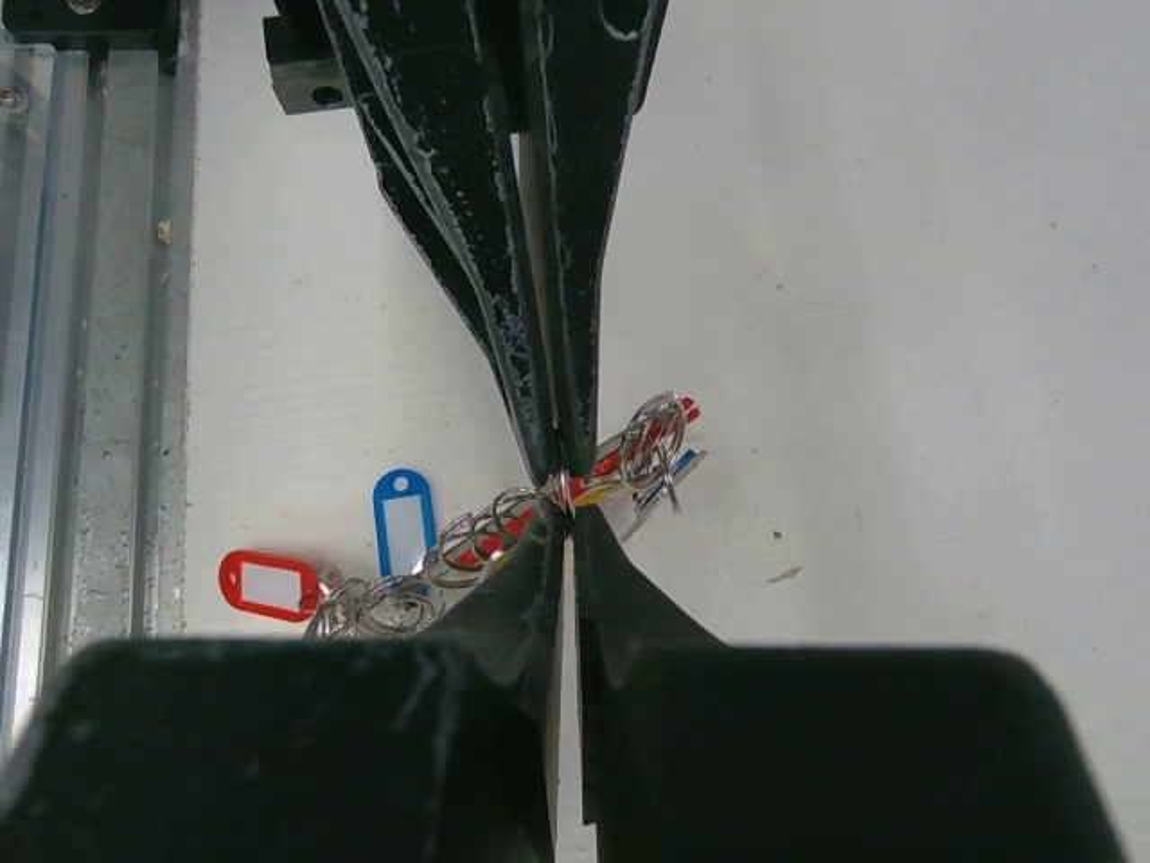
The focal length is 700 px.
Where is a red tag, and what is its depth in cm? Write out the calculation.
Location: (270, 585)
Endpoints: (220, 576), (320, 596)
Span in pixels = sqrt((320 - 220)**2 + (596 - 576)**2) = 102 px
Physical span ~ 3.9 cm
Depth = focal length * physical span / span in pixels = 700 * 3.9 / 102 = 26.8 cm
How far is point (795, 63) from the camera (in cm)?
34.7
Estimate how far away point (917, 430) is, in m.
0.303
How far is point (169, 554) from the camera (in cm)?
26.4
